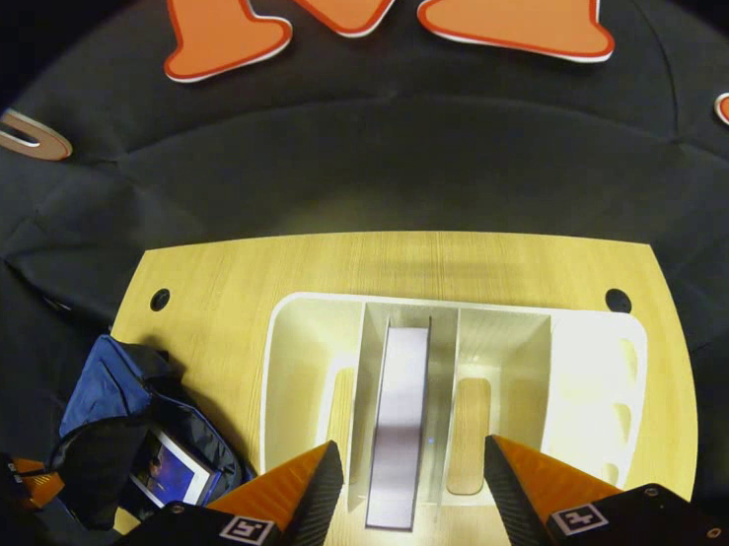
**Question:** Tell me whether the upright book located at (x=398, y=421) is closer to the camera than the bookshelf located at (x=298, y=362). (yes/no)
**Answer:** Yes.

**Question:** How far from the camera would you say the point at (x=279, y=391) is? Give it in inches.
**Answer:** 11.5 in.

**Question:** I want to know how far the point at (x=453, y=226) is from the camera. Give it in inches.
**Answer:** 19.2 in.

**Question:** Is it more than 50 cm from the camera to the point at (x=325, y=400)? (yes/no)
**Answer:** No.

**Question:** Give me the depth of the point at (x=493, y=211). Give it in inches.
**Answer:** 16.6 in.

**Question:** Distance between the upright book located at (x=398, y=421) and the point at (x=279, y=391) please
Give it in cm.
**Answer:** 18.0 cm.

